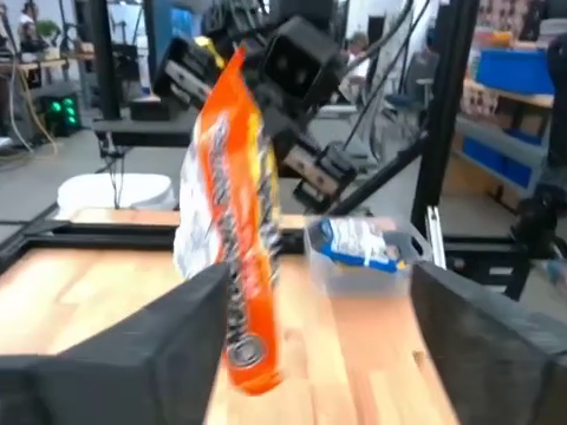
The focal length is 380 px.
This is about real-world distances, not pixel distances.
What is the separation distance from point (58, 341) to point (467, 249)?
0.701 metres

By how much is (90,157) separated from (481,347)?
14.766 feet

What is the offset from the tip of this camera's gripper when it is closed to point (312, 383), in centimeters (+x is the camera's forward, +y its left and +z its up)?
(34.4, -2.4, -18.4)

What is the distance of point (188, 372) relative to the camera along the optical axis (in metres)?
0.074

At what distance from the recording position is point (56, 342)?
1.615 feet

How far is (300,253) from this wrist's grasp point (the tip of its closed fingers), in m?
0.626

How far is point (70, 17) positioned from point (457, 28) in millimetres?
5567

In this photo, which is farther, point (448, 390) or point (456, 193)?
point (456, 193)

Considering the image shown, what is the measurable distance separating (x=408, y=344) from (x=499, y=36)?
283.0 cm

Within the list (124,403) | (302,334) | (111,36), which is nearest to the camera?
(124,403)

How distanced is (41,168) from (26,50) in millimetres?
1527

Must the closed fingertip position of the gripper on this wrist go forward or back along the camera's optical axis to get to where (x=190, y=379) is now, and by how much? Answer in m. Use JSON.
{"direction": "back", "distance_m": 0.034}

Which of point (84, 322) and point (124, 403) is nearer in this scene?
point (124, 403)

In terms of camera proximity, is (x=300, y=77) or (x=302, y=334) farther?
(x=302, y=334)

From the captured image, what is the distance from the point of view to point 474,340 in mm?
75

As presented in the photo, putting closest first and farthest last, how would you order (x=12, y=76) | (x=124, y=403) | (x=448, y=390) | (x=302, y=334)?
(x=124, y=403), (x=448, y=390), (x=302, y=334), (x=12, y=76)

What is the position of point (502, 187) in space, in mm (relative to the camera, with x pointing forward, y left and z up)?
(3224, -1866, 217)

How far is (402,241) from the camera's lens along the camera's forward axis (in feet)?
2.152

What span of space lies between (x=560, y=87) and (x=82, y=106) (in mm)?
5568

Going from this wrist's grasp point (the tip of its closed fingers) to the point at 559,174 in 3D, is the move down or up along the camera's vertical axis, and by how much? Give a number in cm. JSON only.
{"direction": "up", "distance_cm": 8.9}

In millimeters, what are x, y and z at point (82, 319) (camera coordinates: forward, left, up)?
(537, 283, -151)

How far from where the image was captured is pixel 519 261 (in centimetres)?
74.1

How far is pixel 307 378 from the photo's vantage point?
18.07 inches

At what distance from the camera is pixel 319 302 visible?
1.960 feet

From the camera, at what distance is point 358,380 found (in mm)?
458

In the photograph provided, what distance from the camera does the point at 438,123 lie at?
63.2cm

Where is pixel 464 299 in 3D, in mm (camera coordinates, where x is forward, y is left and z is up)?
(78, -38, -18)
